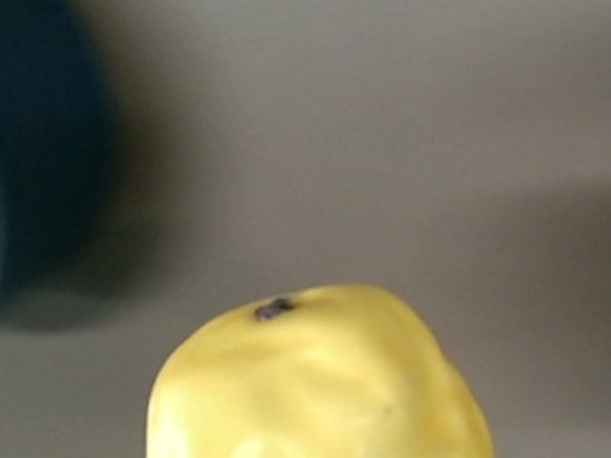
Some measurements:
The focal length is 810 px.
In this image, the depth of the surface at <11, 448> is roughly 16.0in.
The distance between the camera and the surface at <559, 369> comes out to 11.9in.
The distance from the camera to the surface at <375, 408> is 5.2in.
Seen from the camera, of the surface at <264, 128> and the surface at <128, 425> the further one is the surface at <128, 425>.
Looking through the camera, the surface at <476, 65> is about 10.9in away.
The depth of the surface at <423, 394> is 5.5in.
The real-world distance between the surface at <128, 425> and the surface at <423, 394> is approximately 10.5in.
